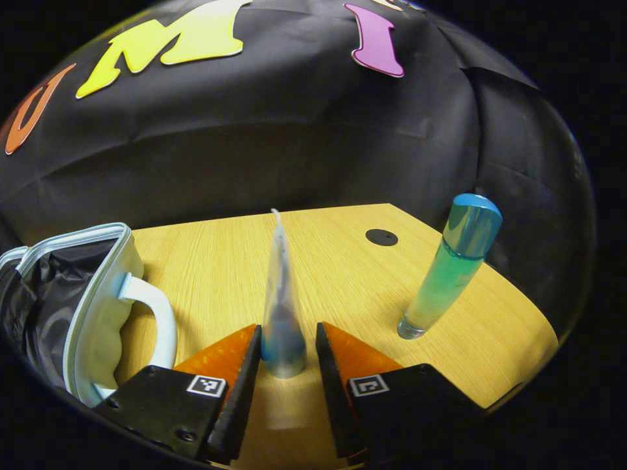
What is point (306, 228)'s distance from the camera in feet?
1.073

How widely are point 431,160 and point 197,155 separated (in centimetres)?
53.7

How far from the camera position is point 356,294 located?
0.200 meters

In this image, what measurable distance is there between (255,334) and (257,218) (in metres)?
0.266

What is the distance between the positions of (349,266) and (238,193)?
24.2cm

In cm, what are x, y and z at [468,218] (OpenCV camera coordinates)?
(8.2, -1.0, 8.8)

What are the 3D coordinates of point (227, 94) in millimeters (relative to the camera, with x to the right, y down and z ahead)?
(-129, -255, 240)

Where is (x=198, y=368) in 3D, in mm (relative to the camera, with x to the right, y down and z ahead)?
(-55, 76, 72)

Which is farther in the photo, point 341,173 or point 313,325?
point 341,173

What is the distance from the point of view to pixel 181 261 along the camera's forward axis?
231 millimetres

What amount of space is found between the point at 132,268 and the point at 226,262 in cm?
11.6

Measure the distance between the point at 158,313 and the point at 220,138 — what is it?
298 mm

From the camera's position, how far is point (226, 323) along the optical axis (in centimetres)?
15.6

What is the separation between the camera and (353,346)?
10.5cm

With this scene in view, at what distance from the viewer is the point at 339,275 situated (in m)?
0.226

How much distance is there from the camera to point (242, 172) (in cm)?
32.9

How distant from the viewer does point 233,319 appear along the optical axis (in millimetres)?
161

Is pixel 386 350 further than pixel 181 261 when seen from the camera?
No

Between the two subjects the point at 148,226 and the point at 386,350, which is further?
the point at 148,226

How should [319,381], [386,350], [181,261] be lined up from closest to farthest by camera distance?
[319,381] → [386,350] → [181,261]

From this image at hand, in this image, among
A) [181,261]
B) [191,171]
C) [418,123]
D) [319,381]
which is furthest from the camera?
[418,123]

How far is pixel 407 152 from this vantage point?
432 millimetres

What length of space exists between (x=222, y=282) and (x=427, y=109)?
0.612 meters
